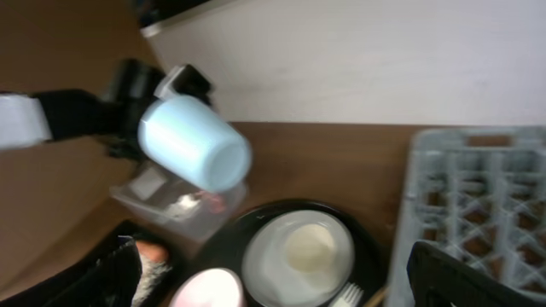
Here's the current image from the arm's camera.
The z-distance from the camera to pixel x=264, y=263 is forty-nine centimetres.
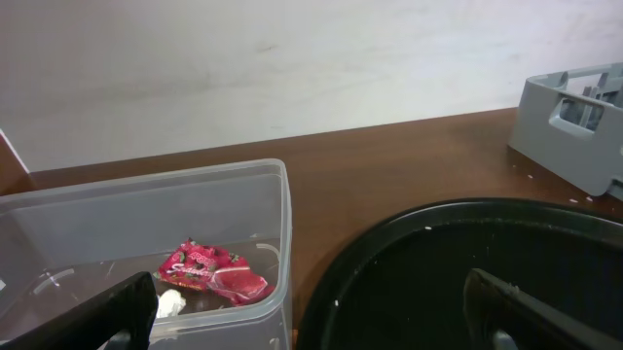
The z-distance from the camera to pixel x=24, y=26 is fifty centimetres.
